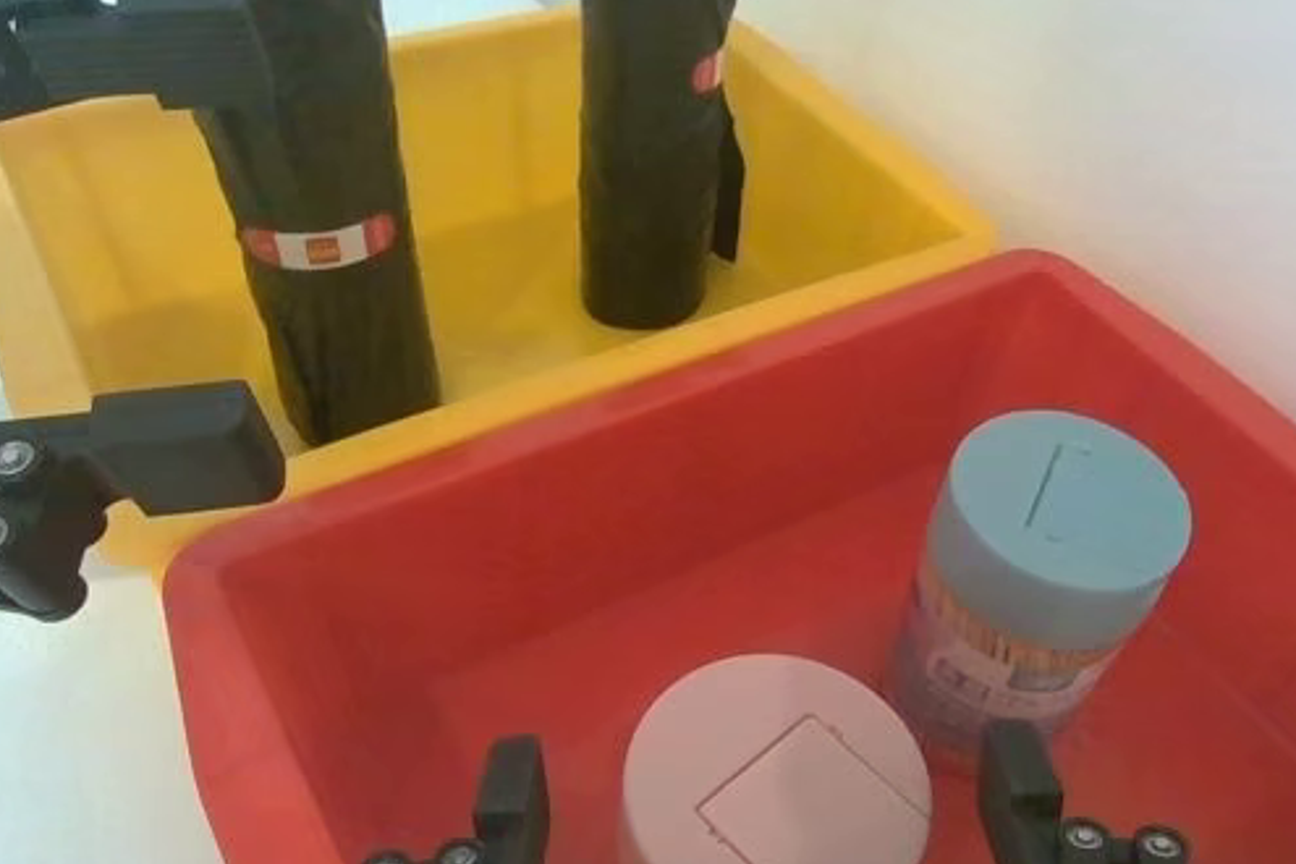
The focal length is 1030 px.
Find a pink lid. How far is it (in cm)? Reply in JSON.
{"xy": [778, 794], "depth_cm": 15.8}
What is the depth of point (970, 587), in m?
0.20
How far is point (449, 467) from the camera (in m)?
0.21
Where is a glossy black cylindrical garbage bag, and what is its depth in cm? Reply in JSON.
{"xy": [661, 166], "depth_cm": 30.0}
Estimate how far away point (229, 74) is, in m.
0.17
